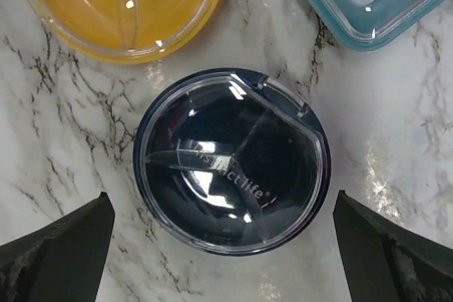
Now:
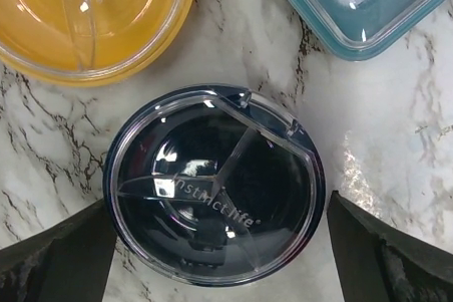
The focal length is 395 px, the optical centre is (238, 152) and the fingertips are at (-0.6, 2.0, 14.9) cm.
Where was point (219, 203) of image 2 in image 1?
[233, 174]
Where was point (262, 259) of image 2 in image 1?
[270, 233]
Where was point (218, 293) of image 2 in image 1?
[230, 267]
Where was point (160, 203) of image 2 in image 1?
[181, 173]
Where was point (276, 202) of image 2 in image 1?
[284, 177]
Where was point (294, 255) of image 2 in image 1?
[300, 229]
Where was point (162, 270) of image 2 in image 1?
[180, 236]
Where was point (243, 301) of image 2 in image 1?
[252, 277]
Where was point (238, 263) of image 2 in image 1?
[248, 234]
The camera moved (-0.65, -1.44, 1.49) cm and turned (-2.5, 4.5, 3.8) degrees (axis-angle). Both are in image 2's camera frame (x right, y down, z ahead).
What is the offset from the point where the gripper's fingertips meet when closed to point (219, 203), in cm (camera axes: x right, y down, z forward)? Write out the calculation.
Match in image 1: (233, 174)
Lens distortion: small
With the camera's turn undone = (233, 174) rotated by (2.5, -4.5, -3.8) degrees = (203, 158)
Parallax in y = 158 - 203 = -45 px
Pixels from centre = 158 - 152 = 6 px
Depth = (focal length * move down - pixels from centre * move ahead) / parallax = (395 * (-1.44) - 6 * 1.49) / (-45) = (-568.8 - 8.94) / (-45) = -577.74 / (-45) = 12.8 cm
Right of the camera = (x - centre x) * depth / focal length = (219 - 238) * 12.8 / 395 = -0.6 cm
Down from the camera = (y - centre y) * depth / focal length = (203 - 152) * 12.8 / 395 = 1.7 cm
Offset = (right, down, depth) - fingertips = (-0.6, 1.7, 12.8) - (-0.6, 2.0, 14.9) = (0.0, -0.3, -2.1) cm
If I closed now, would that point be between the fingertips? no
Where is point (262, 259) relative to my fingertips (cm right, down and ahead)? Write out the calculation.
Match in image 1: (270, 233)
Lens distortion: small
With the camera's turn undone = (270, 233) rotated by (2.5, -4.5, -3.8) degrees = (243, 214)
Parallax in y = 214 - 259 = -45 px
Pixels from centre = 214 - 152 = 62 px
Depth = (focal length * move down - pixels from centre * move ahead) / parallax = (395 * (-1.44) - 62 * 1.49) / (-45) = (-568.8 - 92.38) / (-45) = -661.18 / (-45) = 14.7 cm
Right of the camera = (x - centre x) * depth / focal length = (262 - 238) * 14.7 / 395 = 0.9 cm
Down from the camera = (y - centre y) * depth / focal length = (259 - 152) * 14.7 / 395 = 4.0 cm
Offset = (right, down, depth) - fingertips = (0.9, 4.0, 14.7) - (-0.6, 2.0, 14.9) = (1.5, 2.0, -0.2) cm
If I closed now, would that point be between the fingertips? maybe
